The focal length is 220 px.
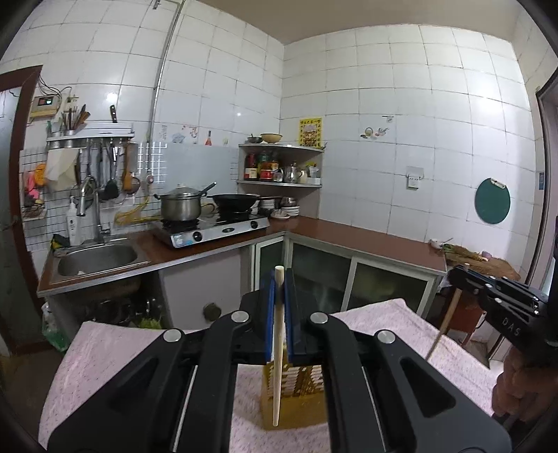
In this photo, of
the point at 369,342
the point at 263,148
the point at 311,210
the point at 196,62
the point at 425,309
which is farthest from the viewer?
the point at 311,210

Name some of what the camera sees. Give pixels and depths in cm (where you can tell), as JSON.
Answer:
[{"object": "corner shelf", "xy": [279, 181], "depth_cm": 177.1}, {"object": "wok", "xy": [235, 202], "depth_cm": 136.9}, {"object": "pink-clothed table", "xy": [103, 349]}, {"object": "L-shaped counter", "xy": [367, 234], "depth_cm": 158.2}, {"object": "pale wooden chopstick", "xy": [276, 366]}, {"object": "pot", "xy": [181, 206], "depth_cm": 108.0}]

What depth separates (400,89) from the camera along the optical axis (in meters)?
1.294

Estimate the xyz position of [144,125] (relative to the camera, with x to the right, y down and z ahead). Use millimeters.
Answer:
(-877, -653, 1099)

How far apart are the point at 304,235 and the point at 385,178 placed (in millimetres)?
814

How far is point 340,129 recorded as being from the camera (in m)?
1.711

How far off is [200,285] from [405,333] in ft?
3.306

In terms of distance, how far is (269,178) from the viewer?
1780 millimetres

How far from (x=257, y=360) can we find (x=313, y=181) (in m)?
1.872

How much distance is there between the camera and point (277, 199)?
202.6 centimetres

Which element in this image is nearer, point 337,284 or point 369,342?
point 369,342

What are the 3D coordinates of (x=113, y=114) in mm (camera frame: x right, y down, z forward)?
(-1011, -681, 901)

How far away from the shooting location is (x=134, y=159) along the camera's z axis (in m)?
1.074

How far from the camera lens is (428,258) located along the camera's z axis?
42.23 inches

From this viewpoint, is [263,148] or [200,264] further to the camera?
[263,148]

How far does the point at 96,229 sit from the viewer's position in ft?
3.008

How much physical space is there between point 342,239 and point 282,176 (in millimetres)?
759

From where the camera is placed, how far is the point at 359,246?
126.6 centimetres
